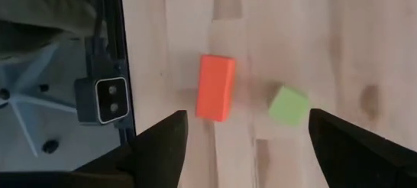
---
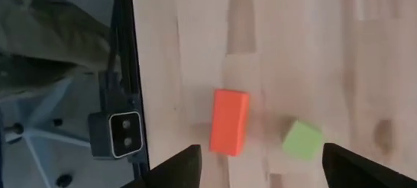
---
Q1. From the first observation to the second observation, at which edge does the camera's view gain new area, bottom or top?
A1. Top.

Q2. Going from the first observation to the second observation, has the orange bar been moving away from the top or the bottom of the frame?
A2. The top.

